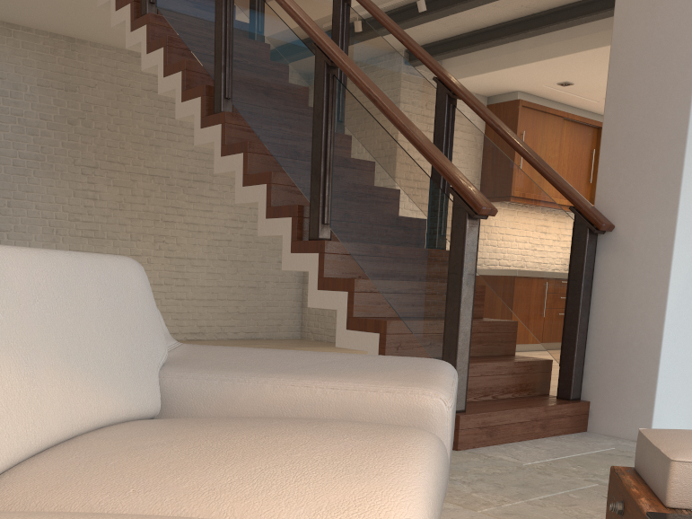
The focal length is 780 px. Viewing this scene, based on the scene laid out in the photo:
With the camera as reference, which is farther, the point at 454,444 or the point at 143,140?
the point at 143,140

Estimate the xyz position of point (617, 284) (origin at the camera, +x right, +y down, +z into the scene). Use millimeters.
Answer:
(1342, 127, 3977)

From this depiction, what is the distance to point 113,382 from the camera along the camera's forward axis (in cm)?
161

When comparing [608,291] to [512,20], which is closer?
[608,291]

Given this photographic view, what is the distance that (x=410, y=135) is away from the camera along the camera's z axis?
3725 mm

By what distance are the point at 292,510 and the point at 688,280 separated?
334 centimetres

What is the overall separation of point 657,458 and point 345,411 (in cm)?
68

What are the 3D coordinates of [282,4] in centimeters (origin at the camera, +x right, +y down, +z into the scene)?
(-34, -131, 454)

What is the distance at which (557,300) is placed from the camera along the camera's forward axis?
13.6 feet

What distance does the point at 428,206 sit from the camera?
12.1 feet

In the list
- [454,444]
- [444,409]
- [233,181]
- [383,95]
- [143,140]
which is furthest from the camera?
[233,181]

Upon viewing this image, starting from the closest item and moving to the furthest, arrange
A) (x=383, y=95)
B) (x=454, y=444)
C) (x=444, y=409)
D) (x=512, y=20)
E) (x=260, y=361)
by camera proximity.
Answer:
1. (x=444, y=409)
2. (x=260, y=361)
3. (x=454, y=444)
4. (x=383, y=95)
5. (x=512, y=20)

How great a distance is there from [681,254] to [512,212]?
94 cm

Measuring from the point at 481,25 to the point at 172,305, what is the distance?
4.10 metres

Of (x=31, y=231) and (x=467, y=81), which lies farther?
(x=467, y=81)

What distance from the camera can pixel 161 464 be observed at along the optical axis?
1189 millimetres

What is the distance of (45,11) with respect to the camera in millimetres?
7211

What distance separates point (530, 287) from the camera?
430cm

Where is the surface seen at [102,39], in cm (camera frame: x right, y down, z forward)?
(-230, -203, 795)

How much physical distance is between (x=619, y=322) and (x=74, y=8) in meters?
5.38

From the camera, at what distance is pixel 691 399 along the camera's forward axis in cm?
398

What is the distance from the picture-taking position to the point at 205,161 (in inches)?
348

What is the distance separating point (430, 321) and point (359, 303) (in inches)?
19.4
